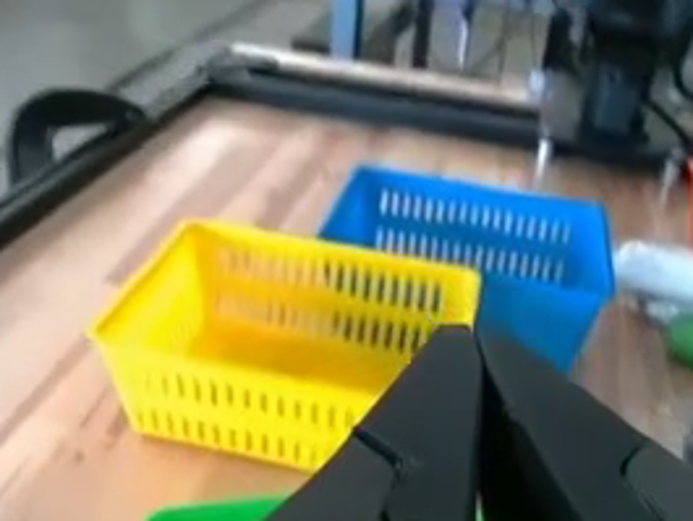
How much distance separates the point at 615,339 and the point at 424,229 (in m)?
0.136

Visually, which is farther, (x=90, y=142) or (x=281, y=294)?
(x=90, y=142)

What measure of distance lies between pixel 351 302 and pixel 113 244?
0.187 m

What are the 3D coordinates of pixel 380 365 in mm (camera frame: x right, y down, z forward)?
(19, 55, 450)

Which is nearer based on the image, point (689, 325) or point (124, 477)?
point (124, 477)

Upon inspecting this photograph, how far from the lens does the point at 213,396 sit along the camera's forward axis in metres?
0.363

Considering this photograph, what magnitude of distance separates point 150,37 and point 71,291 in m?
3.626

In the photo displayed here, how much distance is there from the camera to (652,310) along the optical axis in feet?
1.674

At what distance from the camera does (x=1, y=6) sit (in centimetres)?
418.1

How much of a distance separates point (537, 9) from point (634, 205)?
194 millimetres

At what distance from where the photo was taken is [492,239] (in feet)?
1.741

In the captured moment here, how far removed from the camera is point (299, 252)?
17.33 inches

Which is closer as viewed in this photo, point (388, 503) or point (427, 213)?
point (388, 503)

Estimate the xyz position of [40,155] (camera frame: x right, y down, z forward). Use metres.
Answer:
(-0.232, -0.080, 0.657)

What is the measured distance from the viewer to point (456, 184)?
1.733 feet

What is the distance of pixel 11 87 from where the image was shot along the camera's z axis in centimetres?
321.8

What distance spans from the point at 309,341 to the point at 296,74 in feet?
1.503

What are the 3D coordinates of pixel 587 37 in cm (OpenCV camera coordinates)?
(20.0, -18.4, 68.8)

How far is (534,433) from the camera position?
0.075 metres

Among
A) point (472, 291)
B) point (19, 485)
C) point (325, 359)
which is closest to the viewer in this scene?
point (19, 485)

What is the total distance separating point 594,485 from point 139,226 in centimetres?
53.4

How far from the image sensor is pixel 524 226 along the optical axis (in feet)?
1.714

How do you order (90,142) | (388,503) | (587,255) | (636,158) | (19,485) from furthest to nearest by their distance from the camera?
(636,158) → (90,142) → (587,255) → (19,485) → (388,503)
